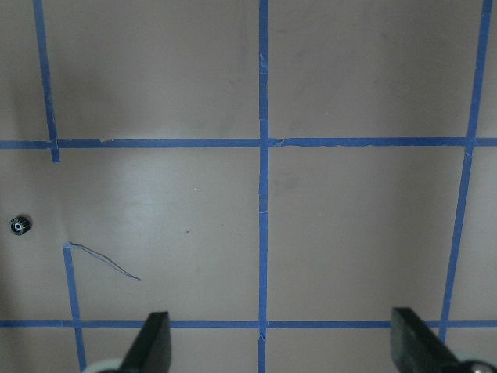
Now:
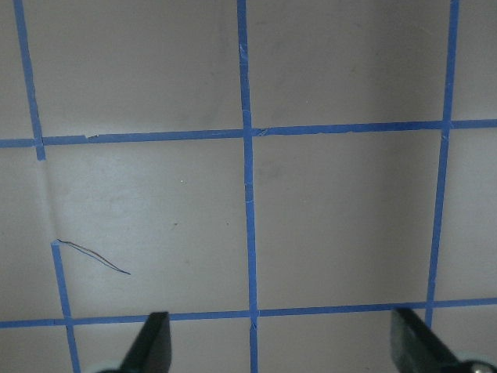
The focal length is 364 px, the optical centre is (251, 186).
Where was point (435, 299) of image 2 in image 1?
[449, 319]
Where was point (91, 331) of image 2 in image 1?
[100, 334]
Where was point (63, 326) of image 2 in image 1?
[72, 328]
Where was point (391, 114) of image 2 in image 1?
[413, 128]
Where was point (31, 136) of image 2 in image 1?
[47, 139]
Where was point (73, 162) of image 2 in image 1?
[88, 166]
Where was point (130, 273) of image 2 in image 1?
[140, 279]
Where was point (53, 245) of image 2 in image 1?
[65, 248]
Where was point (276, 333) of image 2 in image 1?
[285, 345]
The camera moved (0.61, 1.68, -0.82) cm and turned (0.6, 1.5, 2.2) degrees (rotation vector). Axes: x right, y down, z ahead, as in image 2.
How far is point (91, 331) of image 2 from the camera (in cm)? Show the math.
In image 1: (100, 334)
Lens distortion: small
Corrected for the turn = (100, 334) rotated by (-0.6, -1.5, -2.2) degrees = (94, 346)
Shift in y = 346 - 331 = 15 px
Pixels from centre = 346 - 186 = 160 px
Depth = (focal length * move down - pixels from centre * move ahead) / shift = (364 * 1.68 - 160 * (-0.82)) / 15 = (611.52 - (-131.2)) / 15 = 742.72 / 15 = 49.5 cm
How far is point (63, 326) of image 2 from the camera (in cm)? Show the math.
In image 1: (72, 328)
Lens distortion: small
Corrected for the turn = (72, 328) rotated by (-0.6, -1.5, -2.2) degrees = (65, 341)
Shift in y = 341 - 326 = 15 px
Pixels from centre = 341 - 186 = 155 px
Depth = (focal length * move down - pixels from centre * move ahead) / shift = (364 * 1.68 - 155 * (-0.82)) / 15 = (611.52 - (-127.1)) / 15 = 738.62 / 15 = 49.2 cm
